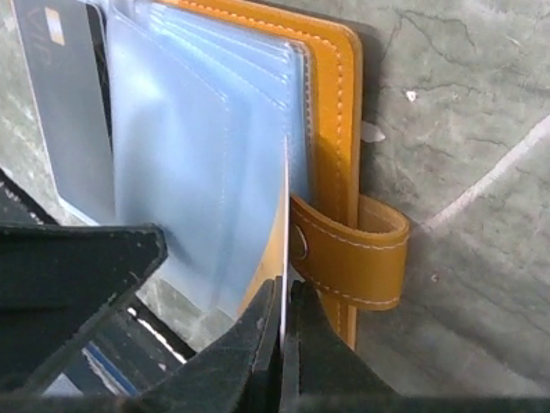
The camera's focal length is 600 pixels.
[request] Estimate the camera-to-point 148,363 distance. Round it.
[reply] 28 centimetres
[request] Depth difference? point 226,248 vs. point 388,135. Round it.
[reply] 5 centimetres
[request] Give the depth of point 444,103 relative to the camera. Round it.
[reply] 12 centimetres
